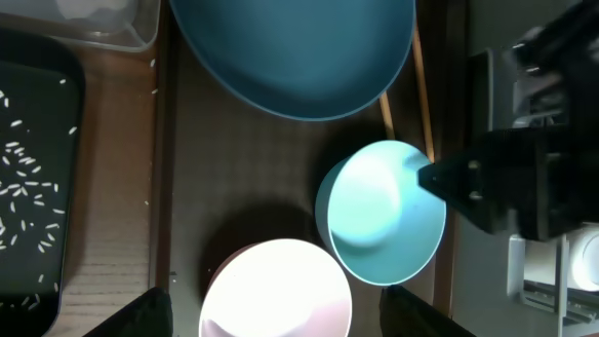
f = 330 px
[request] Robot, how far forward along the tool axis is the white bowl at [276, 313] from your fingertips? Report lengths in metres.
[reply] Looks like 0.135 metres.
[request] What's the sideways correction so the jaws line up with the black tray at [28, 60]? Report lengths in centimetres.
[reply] 16.3 centimetres to the left, roughly.
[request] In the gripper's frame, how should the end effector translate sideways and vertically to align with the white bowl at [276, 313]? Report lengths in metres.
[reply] Move the gripper 0.003 metres to the right and 0.150 metres down.
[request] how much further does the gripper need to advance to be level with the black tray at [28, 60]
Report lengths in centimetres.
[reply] Approx. 16.3 centimetres.
